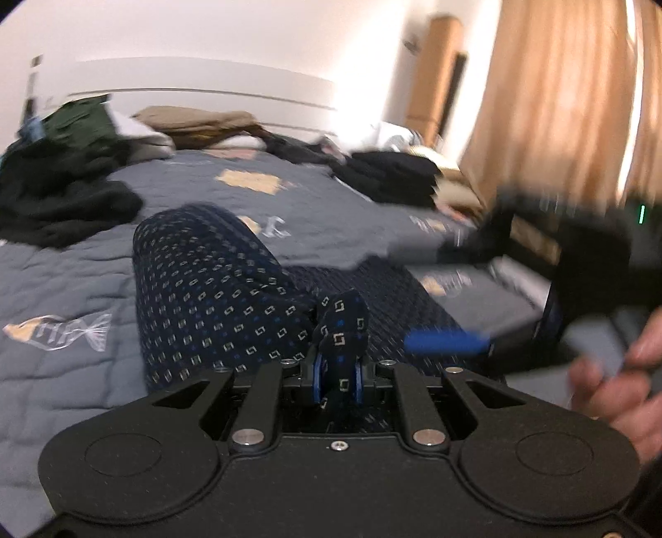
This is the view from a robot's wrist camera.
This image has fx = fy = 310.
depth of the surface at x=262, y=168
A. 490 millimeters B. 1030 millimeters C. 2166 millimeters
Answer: B.
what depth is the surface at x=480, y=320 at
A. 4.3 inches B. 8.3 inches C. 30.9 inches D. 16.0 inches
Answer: D.
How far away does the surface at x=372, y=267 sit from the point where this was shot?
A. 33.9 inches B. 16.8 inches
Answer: B.
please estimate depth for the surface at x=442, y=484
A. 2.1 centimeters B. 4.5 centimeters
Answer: B.
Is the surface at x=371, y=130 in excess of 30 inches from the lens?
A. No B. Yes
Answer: B.
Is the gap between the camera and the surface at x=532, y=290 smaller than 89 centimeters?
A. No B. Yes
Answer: B.
